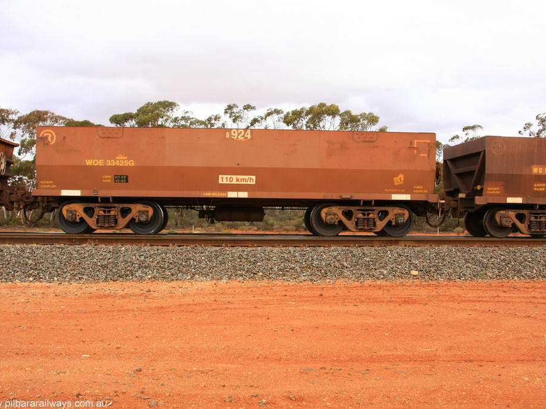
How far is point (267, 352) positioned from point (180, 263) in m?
3.79

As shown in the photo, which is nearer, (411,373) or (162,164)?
(411,373)

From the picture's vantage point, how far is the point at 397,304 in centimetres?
534

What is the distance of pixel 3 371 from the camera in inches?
124

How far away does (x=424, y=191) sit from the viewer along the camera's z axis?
10.5m

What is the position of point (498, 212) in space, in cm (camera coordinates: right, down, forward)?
(640, 22, 1074)

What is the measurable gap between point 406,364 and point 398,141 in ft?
26.4

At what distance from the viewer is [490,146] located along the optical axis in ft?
34.3

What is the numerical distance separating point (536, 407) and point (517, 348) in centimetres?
122

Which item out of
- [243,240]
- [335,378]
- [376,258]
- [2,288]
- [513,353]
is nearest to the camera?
[335,378]

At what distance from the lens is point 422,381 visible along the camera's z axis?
315 centimetres

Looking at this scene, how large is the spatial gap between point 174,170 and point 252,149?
2180 millimetres

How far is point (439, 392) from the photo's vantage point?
9.78 ft

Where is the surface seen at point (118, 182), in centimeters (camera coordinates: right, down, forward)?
(-418, -60, 1020)

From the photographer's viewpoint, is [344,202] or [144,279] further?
[344,202]

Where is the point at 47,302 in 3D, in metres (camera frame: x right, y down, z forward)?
(-3.10, 1.35, 5.17)

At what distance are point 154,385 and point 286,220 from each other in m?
19.3

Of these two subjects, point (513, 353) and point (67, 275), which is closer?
point (513, 353)

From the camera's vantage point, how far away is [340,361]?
138 inches

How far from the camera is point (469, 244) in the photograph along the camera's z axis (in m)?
9.83

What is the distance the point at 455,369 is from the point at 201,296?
3.47m

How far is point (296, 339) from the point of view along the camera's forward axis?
4005 millimetres

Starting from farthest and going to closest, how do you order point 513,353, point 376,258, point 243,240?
point 243,240 > point 376,258 > point 513,353
